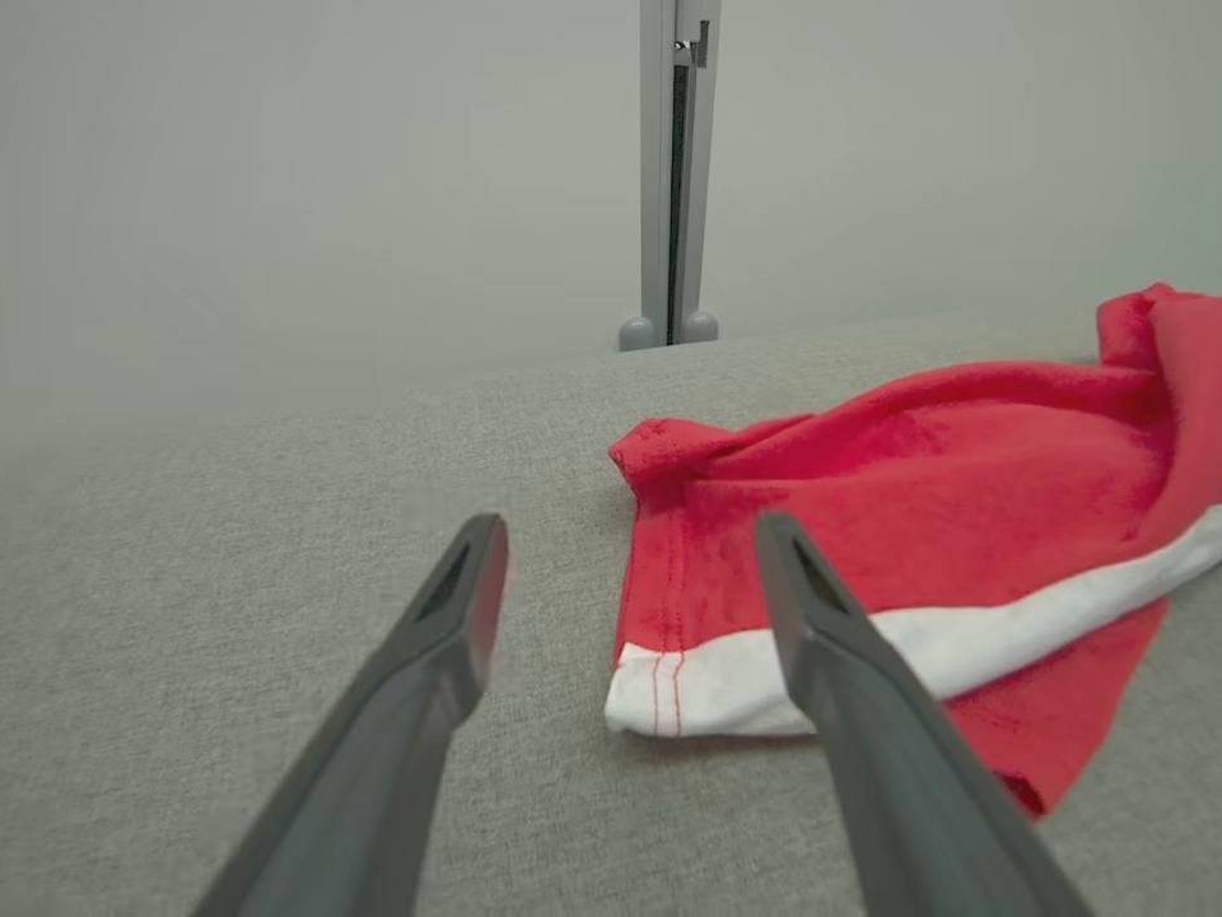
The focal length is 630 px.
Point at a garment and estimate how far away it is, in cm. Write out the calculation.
Location: (976, 510)
Edges: (935, 370), (1051, 808)
Size in pixels = sqrt((1051 - 935)^2 + (808 - 370)^2) = 453 px
Physical size ≈ 13.7 cm
Depth = focal length * physical size / size in pixels = 630 * 13.7 / 453 = 19.1 cm
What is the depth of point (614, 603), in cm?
20.1
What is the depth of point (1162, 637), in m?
0.194
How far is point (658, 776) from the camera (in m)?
0.158
